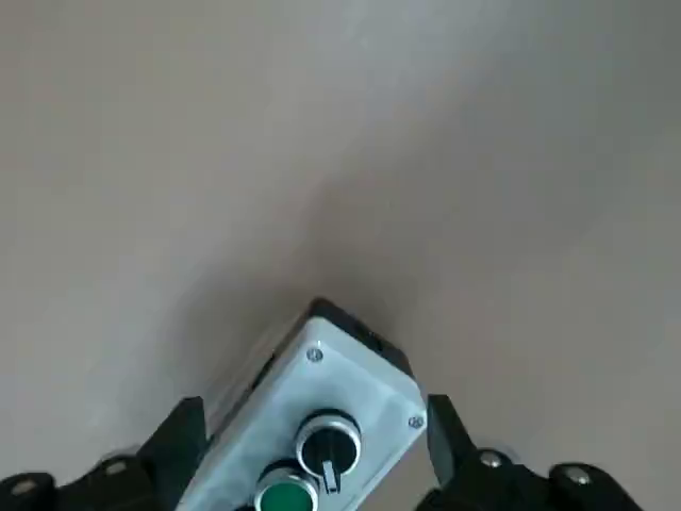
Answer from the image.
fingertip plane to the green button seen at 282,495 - 0.7 inches
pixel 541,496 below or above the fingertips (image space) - below
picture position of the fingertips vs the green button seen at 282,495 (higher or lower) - higher
